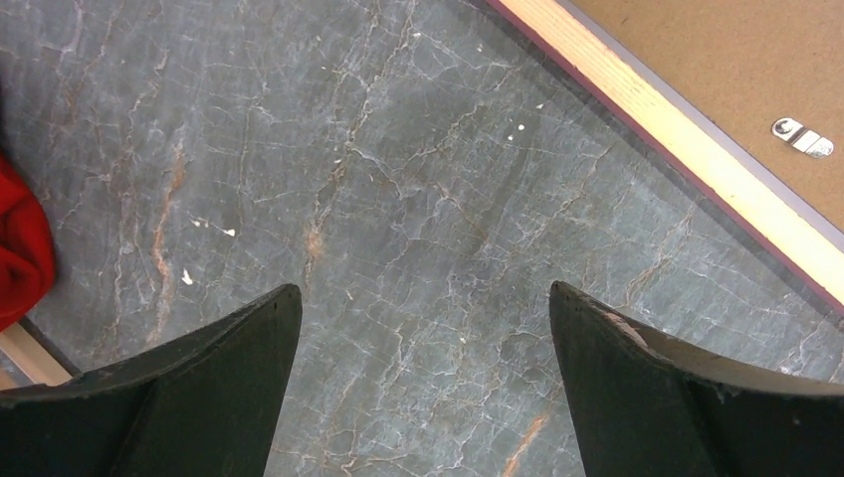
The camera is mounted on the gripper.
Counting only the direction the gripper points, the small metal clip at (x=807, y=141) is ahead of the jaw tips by 7.1cm.
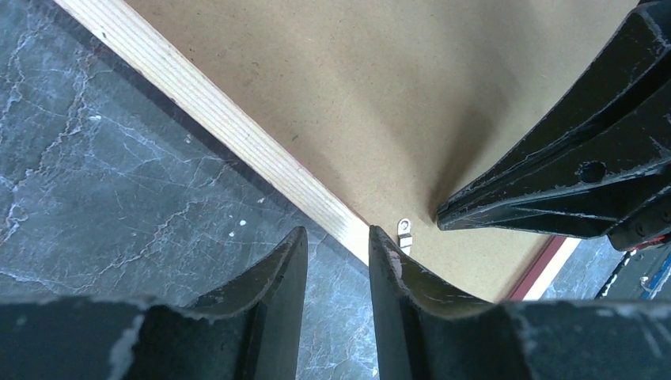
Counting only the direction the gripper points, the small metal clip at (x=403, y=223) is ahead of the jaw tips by 2.6cm.
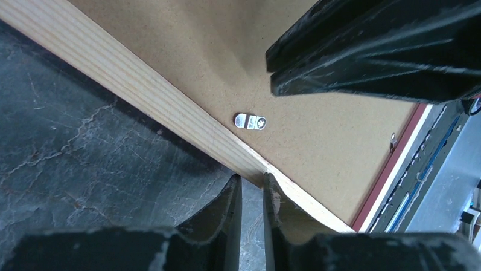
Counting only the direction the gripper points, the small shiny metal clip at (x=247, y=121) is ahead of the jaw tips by 2.0cm.
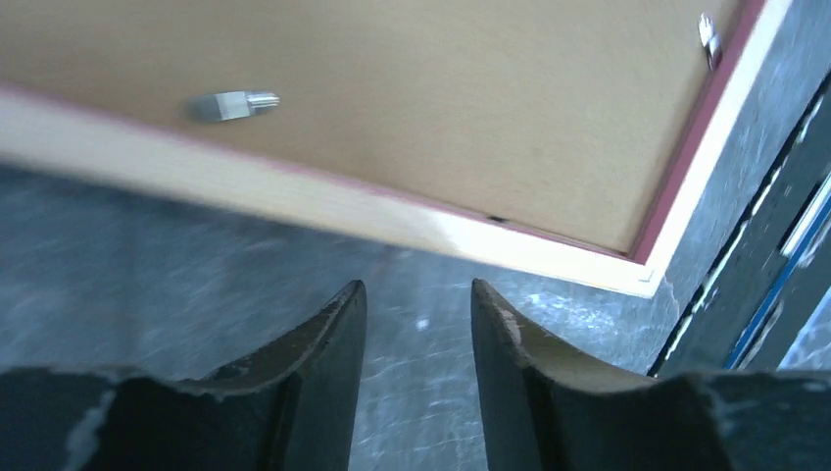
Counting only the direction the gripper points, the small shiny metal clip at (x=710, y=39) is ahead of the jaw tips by 9.9cm.
